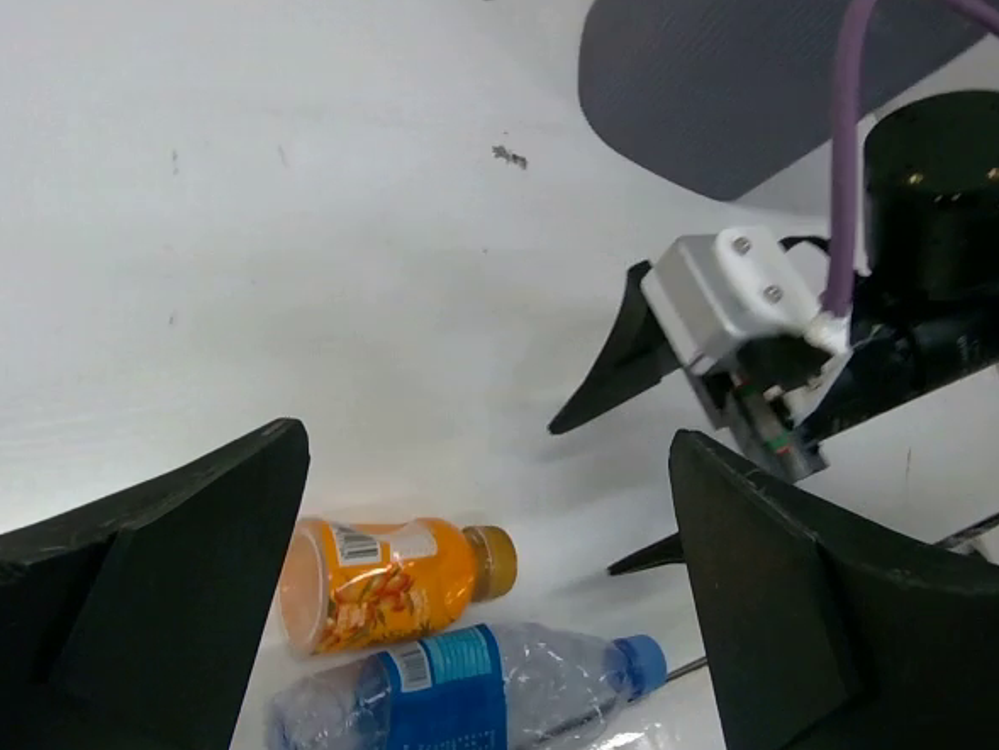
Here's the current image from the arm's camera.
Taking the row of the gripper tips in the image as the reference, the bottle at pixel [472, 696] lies below it.
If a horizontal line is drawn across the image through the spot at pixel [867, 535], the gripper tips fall above it.
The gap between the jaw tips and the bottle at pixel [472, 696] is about 22 centimeters.
